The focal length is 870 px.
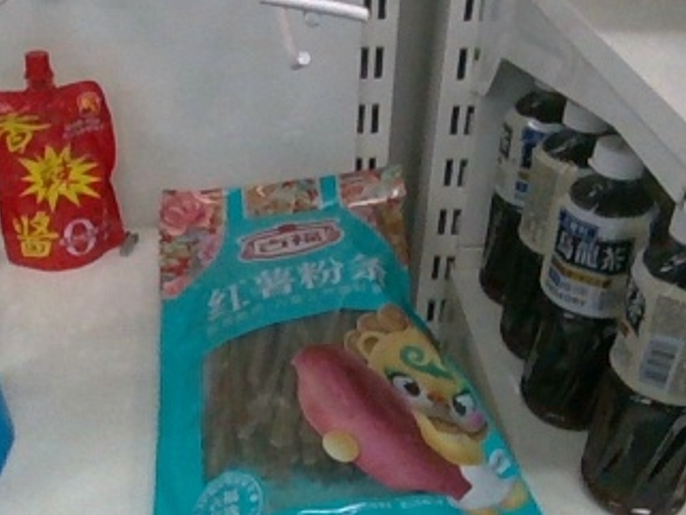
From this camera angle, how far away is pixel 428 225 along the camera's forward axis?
0.768 meters

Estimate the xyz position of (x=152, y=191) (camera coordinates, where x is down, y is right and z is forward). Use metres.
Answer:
(-0.055, -0.157, 0.698)

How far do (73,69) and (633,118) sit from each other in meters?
0.410

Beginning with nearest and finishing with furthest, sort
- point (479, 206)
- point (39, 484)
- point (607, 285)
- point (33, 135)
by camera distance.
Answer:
point (39, 484), point (607, 285), point (33, 135), point (479, 206)

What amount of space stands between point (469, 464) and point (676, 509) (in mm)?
168

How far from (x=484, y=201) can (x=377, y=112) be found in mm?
128

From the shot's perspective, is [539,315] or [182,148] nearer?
[539,315]

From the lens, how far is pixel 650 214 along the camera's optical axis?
534 millimetres

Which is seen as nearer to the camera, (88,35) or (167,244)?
(88,35)

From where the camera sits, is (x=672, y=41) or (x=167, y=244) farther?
(x=167, y=244)

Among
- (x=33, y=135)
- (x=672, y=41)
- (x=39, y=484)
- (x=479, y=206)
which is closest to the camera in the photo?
(x=672, y=41)

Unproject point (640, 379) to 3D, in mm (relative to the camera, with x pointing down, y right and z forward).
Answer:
(67, 165, 508)

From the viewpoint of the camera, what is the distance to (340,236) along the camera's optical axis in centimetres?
63.3

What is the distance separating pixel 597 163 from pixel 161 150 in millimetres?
333

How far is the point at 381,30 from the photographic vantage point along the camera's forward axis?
2.176 feet

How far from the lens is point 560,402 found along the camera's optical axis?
61.7 centimetres

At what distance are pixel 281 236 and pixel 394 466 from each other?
0.233 metres

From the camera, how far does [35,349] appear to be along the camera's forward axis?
1.916 ft

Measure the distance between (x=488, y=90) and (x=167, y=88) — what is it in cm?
24.6

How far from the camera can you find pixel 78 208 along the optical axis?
643mm

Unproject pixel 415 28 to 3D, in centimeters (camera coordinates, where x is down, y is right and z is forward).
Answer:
(-18.3, 5.7, 68.4)

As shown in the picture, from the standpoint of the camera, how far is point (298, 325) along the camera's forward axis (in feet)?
1.795

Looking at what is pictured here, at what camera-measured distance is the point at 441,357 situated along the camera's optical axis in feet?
1.788
